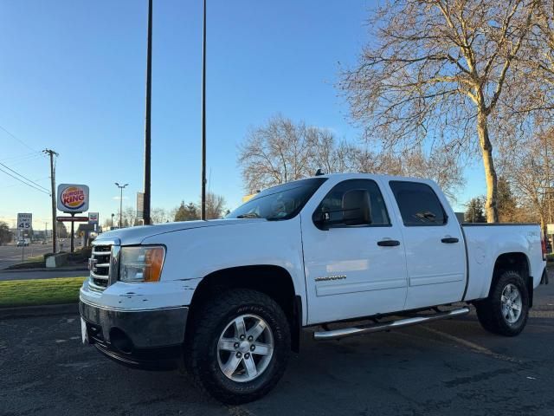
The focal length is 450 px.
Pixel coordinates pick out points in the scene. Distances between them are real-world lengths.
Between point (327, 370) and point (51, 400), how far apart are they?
2639 mm

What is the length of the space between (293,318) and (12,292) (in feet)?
25.3

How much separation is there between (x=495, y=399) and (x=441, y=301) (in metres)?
1.43

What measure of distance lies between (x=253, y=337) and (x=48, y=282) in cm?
975

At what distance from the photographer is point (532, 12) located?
1567 centimetres

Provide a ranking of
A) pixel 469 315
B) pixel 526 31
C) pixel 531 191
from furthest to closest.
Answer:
1. pixel 531 191
2. pixel 526 31
3. pixel 469 315

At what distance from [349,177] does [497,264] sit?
2.87m

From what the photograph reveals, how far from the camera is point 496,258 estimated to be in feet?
19.2

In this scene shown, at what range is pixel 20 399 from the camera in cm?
397

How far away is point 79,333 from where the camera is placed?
21.3 ft

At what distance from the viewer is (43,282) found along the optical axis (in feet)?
37.5

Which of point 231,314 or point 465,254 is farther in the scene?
point 465,254

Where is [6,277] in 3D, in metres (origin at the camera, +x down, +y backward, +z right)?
(2.91, -18.58, -11.28)

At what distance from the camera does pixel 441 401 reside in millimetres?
3812

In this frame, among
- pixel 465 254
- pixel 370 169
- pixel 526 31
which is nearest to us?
pixel 465 254

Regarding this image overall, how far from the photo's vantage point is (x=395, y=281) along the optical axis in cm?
464

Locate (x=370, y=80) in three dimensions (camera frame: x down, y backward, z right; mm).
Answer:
(-5127, -17891, 3737)

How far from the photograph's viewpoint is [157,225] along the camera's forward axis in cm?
386

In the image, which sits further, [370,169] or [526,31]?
[370,169]

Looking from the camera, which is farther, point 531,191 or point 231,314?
point 531,191

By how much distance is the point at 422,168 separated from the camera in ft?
84.1

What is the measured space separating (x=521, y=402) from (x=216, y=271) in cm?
282

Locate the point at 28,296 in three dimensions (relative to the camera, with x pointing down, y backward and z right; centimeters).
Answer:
(172, -863, -482)
